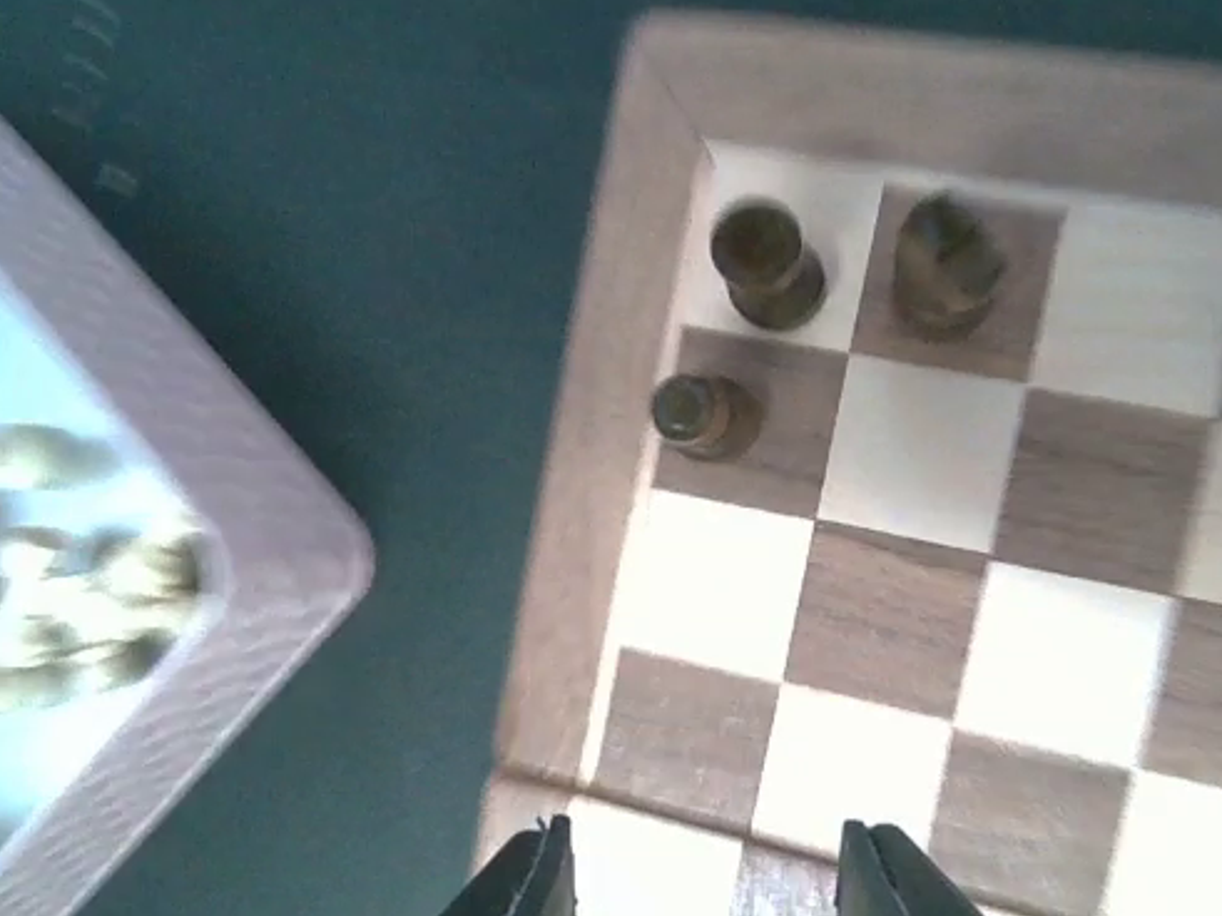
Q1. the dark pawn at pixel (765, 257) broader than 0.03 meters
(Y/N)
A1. N

